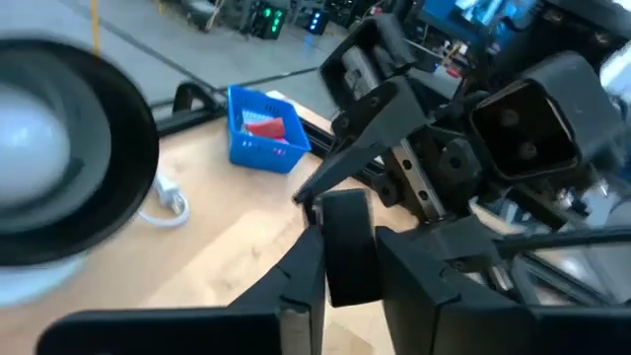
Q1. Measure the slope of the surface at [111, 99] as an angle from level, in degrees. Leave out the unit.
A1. 75

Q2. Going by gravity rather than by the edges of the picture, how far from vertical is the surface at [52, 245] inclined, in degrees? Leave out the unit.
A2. 70

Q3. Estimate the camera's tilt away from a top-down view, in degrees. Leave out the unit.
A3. 59

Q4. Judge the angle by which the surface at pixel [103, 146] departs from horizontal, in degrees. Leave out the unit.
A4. 87

